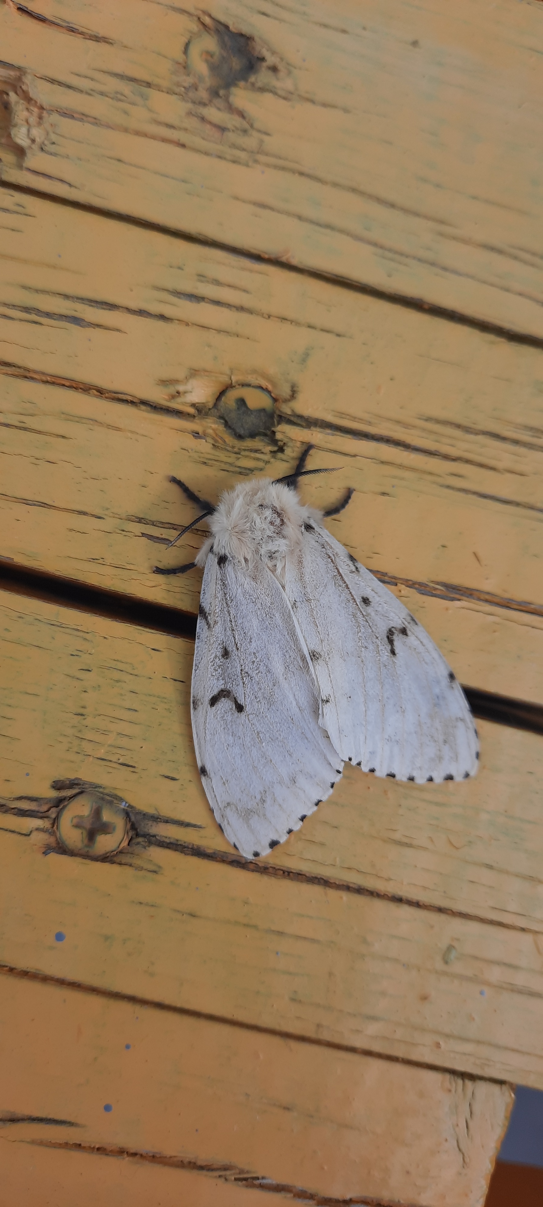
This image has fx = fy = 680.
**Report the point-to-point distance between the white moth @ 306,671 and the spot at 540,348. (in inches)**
The distance of the white moth @ 306,671 from the spot at 540,348 is about 1.5 inches.

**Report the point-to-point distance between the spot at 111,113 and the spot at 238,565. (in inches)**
The distance of the spot at 111,113 from the spot at 238,565 is about 1.6 inches.

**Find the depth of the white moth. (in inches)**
The white moth appears at a camera distance of 2.6 inches.

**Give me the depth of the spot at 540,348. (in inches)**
The estimated depth of the spot at 540,348 from the camera is 2.6 inches.

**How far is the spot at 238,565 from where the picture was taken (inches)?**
The distance from the camera to the spot at 238,565 is 2.6 inches.

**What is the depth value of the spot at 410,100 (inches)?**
The camera sees the spot at 410,100 at a depth of 2.4 inches.

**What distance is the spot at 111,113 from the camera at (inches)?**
The spot at 111,113 is at a depth of 2.4 inches.

